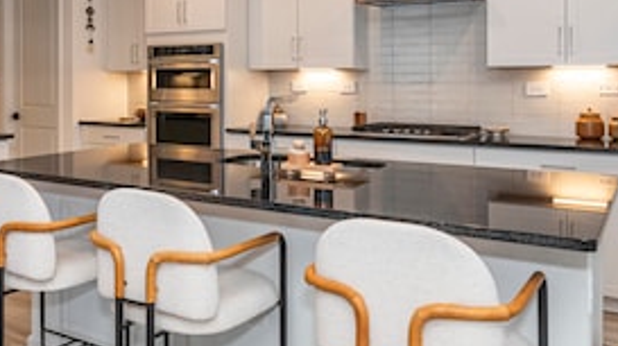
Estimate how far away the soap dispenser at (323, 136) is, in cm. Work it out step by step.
Edge pixels: (324, 107), (323, 165)
Physical span ≈ 23.4 cm
Span in pixels = √((324 - 323)² + (165 - 107)²) = 58 px
Focal length ≈ 690 px
Distance from the camera = focal length × physical span / span in pixels = 690 × 23.4 / 58 = 278.4 cm
